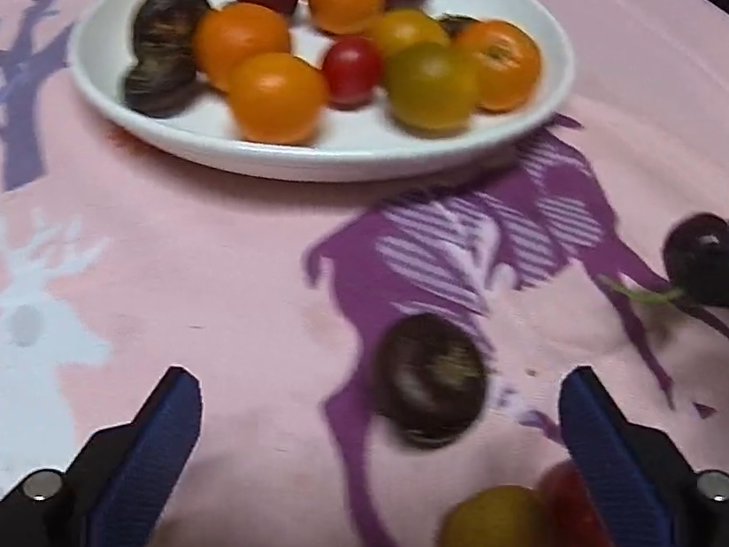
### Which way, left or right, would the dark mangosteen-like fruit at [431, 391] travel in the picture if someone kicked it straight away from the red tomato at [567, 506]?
Left

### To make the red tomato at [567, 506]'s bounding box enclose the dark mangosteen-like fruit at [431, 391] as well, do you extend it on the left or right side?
Left

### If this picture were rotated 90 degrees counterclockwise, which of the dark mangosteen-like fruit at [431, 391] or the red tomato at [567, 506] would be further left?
The dark mangosteen-like fruit

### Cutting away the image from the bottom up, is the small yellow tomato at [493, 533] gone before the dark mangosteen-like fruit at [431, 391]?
Yes

